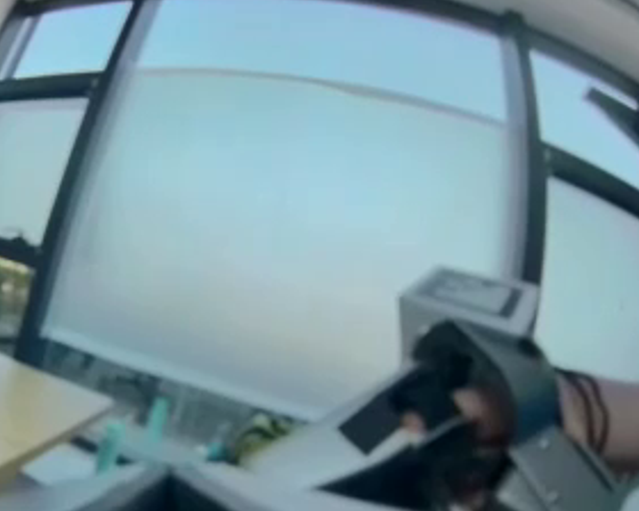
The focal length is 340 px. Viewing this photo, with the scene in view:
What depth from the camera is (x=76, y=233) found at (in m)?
1.217

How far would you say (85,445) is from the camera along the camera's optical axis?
3.178 feet

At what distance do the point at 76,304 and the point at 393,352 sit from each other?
1.285 metres

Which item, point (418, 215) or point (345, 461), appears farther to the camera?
point (418, 215)

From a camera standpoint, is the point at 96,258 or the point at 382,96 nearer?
the point at 96,258

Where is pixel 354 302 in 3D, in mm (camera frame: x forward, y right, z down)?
(1318, 131, 168)

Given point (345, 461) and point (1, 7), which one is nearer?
point (345, 461)

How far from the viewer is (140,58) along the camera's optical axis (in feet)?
4.785

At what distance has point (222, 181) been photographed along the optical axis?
1348mm

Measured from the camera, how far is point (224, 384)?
3.918 feet

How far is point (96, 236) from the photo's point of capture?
4.078 feet

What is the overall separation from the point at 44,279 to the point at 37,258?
9.8 cm

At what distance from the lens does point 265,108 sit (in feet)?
4.712

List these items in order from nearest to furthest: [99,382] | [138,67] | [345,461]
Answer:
[345,461] → [99,382] → [138,67]

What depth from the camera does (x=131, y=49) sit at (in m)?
1.382

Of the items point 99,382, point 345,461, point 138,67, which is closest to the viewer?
point 345,461

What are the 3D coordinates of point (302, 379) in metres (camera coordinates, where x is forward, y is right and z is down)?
(1.236, -0.043, 0.447)

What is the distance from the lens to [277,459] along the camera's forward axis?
0.127 meters

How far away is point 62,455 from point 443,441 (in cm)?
133.6

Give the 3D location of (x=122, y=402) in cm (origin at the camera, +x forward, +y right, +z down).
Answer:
(115.7, -76.5, 61.3)

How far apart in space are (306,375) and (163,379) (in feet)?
1.855

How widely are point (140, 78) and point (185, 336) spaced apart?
1248 mm

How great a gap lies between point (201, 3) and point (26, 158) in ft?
4.145
